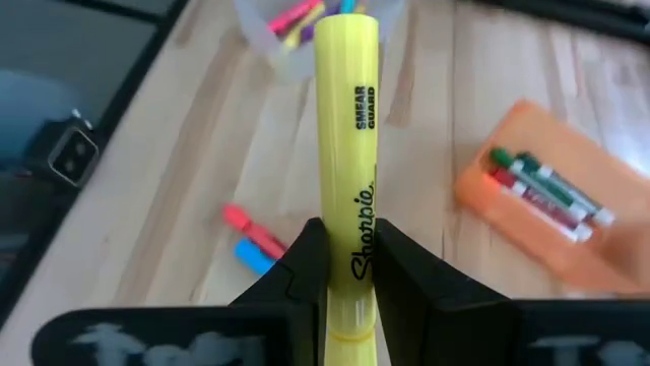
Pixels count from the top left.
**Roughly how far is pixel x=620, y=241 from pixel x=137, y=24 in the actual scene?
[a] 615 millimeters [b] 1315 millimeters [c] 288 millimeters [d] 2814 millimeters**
a

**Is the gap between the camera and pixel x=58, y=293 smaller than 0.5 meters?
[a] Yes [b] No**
a

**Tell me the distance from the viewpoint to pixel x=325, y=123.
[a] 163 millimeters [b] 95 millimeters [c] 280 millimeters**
b

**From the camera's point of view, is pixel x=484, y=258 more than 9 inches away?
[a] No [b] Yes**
b

